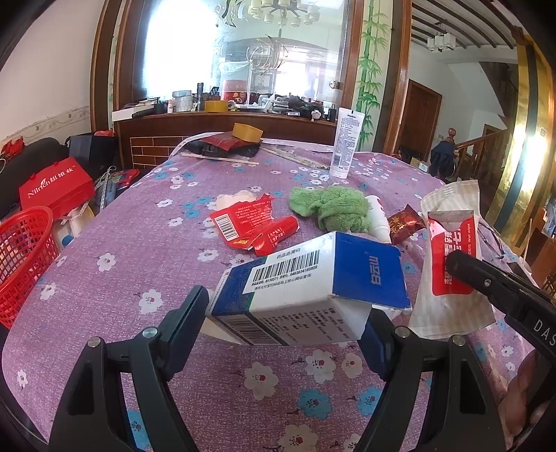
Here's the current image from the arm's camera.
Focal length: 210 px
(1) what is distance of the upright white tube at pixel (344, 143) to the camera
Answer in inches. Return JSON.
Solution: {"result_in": 16.6}
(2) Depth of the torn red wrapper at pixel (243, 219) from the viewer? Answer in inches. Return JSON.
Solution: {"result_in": 9.7}
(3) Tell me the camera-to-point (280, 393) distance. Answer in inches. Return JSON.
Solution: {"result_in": 4.2}
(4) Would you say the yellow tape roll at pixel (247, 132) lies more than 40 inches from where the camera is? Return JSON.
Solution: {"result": false}
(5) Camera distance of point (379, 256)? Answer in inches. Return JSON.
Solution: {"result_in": 3.2}
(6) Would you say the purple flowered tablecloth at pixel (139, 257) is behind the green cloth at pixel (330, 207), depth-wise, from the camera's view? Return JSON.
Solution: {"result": false}
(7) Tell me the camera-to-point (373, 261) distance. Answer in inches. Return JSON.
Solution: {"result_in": 3.1}
